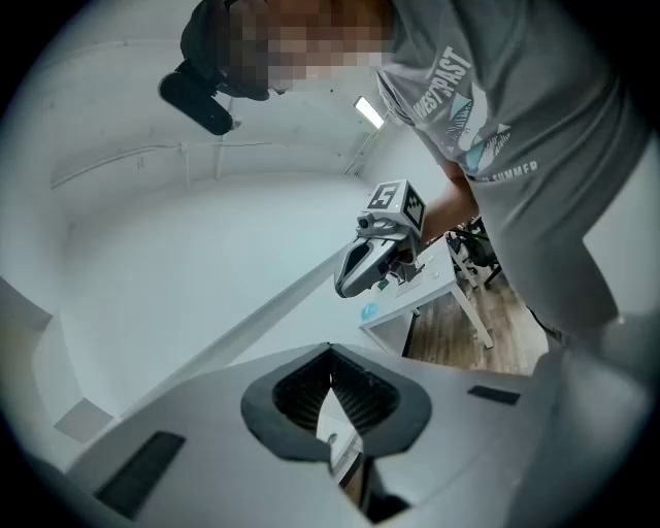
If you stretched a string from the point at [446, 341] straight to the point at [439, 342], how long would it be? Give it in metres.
0.07
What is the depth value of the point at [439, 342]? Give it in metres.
1.26
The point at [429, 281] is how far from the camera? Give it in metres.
1.02
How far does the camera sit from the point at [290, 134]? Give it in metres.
1.81
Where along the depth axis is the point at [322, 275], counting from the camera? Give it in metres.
1.57
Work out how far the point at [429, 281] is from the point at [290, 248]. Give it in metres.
1.16
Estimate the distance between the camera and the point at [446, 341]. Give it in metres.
1.20
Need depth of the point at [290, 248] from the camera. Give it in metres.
1.36
